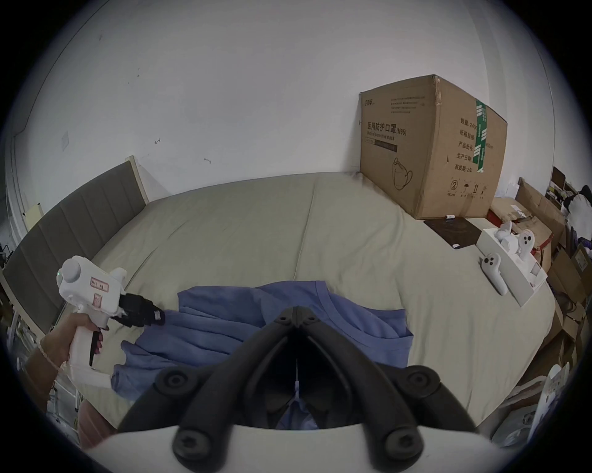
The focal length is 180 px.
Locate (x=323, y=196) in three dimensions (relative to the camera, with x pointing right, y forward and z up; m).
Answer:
(0.109, 0.681, 0.162)

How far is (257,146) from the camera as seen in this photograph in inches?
35.00

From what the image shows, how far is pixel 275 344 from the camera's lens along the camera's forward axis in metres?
0.07

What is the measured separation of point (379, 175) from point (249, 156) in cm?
70.9

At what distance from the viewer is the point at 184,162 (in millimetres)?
881

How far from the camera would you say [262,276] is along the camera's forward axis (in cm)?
36.5

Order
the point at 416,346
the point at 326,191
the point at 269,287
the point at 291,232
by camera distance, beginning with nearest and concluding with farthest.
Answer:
the point at 416,346 < the point at 269,287 < the point at 291,232 < the point at 326,191

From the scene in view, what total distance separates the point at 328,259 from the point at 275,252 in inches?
5.13

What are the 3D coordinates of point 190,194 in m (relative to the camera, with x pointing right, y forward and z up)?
(-0.619, 0.893, 0.249)

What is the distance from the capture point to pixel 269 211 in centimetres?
60.7

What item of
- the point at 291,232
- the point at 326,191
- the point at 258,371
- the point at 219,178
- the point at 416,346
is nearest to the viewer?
the point at 258,371

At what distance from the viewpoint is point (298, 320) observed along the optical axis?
9.1 centimetres

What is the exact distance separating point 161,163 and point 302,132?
2.998 ft

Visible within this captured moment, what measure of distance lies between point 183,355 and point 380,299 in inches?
14.58

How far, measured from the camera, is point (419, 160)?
1.471ft

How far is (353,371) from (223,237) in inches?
19.94

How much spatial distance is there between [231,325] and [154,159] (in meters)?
1.19

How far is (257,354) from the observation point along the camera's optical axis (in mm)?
63

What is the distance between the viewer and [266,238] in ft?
1.57

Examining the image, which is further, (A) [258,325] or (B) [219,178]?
(B) [219,178]

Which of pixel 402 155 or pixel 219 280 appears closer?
pixel 219 280

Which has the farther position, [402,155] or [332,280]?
[402,155]

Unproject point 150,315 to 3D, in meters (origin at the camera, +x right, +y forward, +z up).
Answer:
(-0.273, 0.232, -0.147)
